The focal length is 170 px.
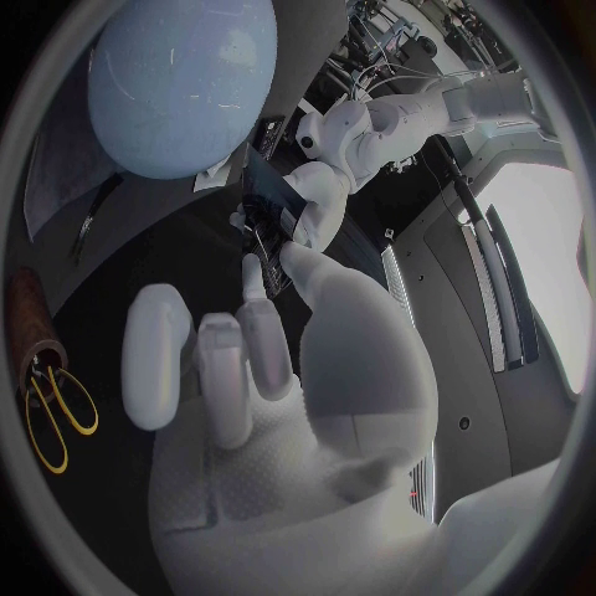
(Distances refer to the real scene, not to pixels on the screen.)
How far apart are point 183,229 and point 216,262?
21.9cm

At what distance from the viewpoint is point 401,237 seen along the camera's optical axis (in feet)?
7.822

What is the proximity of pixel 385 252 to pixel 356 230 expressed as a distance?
0.719 metres

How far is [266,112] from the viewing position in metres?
0.366

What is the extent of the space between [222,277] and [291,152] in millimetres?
2505

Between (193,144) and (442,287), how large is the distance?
2.038 metres

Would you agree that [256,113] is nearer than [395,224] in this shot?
Yes

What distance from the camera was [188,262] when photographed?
2.043 feet

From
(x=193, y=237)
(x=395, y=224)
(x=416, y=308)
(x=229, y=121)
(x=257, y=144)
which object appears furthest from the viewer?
(x=395, y=224)

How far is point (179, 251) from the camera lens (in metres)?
0.613

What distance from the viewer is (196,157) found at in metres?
0.100

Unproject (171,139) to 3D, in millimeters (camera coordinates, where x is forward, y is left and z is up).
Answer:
(74, 82, 85)

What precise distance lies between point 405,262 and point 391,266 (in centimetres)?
28.5

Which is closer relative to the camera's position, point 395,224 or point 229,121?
point 229,121

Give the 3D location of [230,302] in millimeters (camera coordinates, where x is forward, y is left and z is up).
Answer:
(688, 275, -16)

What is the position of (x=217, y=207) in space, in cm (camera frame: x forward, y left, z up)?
(86.3, 44.6, 42.1)

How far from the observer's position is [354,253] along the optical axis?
186.2cm

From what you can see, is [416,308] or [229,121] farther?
[416,308]

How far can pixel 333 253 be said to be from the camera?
1477 mm

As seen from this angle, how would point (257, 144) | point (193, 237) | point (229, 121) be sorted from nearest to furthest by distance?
1. point (229, 121)
2. point (257, 144)
3. point (193, 237)

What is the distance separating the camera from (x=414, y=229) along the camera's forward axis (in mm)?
2147

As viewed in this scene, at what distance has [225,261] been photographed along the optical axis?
2.479 ft

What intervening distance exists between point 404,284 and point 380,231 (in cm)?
103.2
